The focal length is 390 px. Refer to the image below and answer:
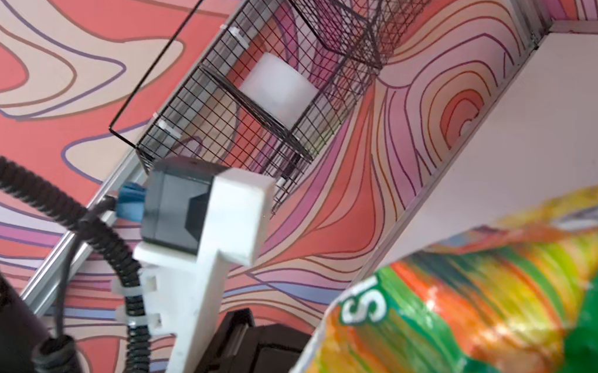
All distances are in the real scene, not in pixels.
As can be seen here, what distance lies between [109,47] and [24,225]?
0.709 ft

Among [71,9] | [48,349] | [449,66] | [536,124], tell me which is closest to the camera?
[48,349]

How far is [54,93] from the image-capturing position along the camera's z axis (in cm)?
42.4

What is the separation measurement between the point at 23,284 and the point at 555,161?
0.685m

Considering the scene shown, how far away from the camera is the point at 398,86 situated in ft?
2.018

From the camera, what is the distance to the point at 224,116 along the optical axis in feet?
1.607

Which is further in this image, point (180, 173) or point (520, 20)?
point (520, 20)

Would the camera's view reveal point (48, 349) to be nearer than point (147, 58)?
Yes

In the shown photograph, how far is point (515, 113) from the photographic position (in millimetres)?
599

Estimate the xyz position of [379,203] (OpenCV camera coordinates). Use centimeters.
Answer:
(13.7, 2.7, 67.8)

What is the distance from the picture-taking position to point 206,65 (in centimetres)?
44.0

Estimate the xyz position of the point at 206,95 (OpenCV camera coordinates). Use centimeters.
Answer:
(-11.0, -10.2, 46.4)

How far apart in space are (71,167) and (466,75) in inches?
23.95

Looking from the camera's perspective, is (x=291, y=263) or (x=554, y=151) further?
(x=291, y=263)

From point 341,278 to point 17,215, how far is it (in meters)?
0.481

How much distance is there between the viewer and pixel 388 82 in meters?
0.605

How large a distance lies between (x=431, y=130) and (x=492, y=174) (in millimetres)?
138

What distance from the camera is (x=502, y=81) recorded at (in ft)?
2.303

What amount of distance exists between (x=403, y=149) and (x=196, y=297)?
56.6cm

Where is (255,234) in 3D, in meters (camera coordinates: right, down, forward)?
(-0.017, 0.017, 0.147)

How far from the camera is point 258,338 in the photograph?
0.178 m

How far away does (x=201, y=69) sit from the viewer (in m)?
0.445

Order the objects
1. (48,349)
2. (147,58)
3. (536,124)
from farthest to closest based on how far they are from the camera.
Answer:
(536,124)
(147,58)
(48,349)
